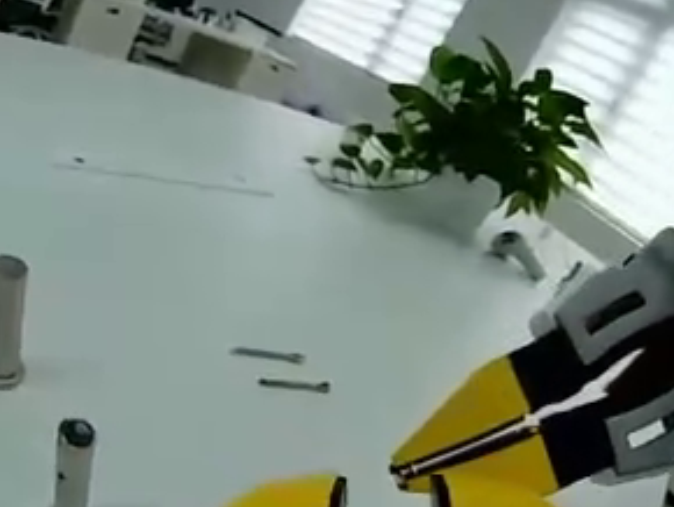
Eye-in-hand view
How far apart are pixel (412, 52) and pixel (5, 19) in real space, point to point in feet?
11.8 feet
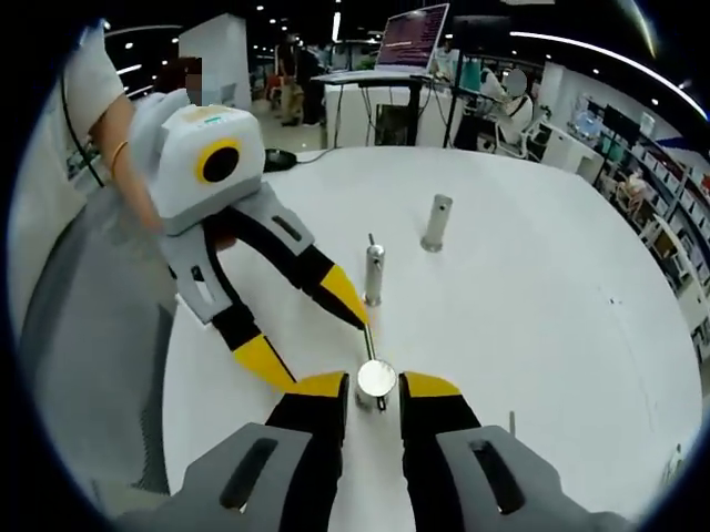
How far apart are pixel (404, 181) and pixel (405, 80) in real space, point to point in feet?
1.0 feet
